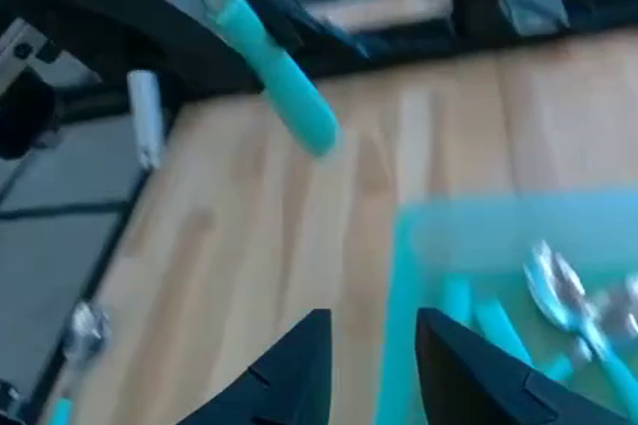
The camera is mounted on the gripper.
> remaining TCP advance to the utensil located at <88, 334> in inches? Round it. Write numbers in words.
Ten inches
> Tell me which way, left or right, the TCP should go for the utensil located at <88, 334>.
Left
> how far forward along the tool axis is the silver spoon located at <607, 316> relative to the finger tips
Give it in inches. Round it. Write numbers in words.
Seven inches
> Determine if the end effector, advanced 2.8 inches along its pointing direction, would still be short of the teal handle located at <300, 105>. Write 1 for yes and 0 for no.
1
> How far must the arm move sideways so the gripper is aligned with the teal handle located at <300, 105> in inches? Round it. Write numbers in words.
Left one inch
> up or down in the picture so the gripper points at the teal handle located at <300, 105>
Up
